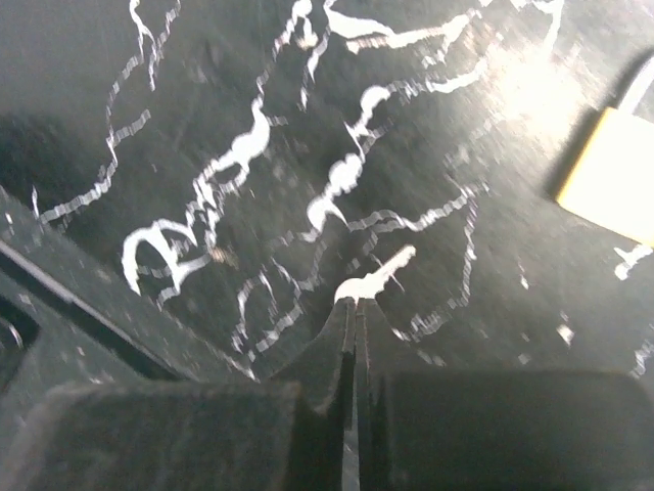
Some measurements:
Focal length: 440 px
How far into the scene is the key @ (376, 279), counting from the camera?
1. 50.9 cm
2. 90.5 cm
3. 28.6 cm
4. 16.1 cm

4

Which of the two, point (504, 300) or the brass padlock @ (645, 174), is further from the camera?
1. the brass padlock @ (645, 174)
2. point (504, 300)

2

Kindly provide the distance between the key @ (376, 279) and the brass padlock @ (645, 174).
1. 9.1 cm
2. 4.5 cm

1

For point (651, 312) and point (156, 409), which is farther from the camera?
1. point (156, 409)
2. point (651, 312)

2

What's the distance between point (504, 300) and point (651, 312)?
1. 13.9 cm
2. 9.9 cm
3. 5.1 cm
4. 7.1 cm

3

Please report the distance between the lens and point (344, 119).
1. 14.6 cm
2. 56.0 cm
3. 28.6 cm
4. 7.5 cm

1

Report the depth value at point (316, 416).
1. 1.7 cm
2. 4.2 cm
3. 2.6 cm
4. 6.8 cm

2

